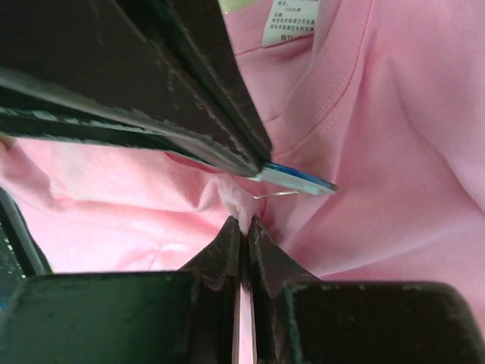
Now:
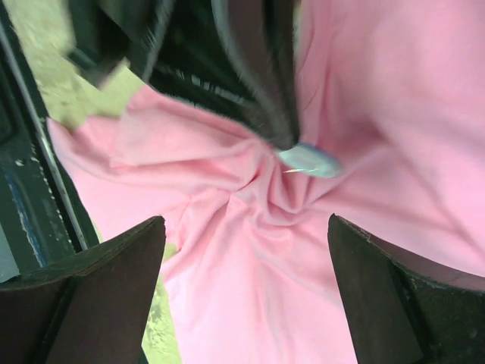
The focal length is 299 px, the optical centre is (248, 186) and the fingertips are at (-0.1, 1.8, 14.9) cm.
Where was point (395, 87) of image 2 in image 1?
out of view
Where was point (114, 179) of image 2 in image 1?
[58, 215]
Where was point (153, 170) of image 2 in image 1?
[105, 209]
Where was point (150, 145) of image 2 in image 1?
[92, 177]
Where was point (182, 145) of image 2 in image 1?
[132, 184]
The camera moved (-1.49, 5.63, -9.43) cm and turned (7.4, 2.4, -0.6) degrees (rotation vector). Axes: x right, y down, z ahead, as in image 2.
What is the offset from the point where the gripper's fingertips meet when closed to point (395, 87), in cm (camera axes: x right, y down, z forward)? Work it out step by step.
Same point in image 1: out of view, so can't triangulate
Depth by eye: about 20.8 cm
Right of the camera: about 10.4 cm
Down from the camera: about -7.0 cm
From the fingertips = (right, down, depth) - fingertips = (10.4, -7.0, 20.8) - (-0.1, 1.8, 14.9) = (10.5, -8.8, 5.9) cm
Between the fingers? no
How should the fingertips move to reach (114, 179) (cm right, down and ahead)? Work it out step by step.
Same point in image 1: (58, 215)
Lens distortion: small
With the camera's turn undone = (58, 215) rotated by (-7.4, -2.4, 0.6) degrees = (35, 254)
Disparity in x = 35 - 114 = -79 px
Pixels from centre = 35 - 248 = -213 px
Depth = (focal length * move right - pixels from centre * move ahead) / disparity = (299 * (-1.49) - (-213) * (-9.43)) / (-79) = (-445.51 - 2008.59) / (-79) = -2454.1 / (-79) = 31.1 cm
Right of the camera: about -14.1 cm
Down from the camera: about -0.8 cm
From the fingertips = (right, down, depth) - fingertips = (-14.1, -0.8, 31.1) - (-0.1, 1.8, 14.9) = (-14.0, -2.6, 16.2) cm
Between the fingers? no
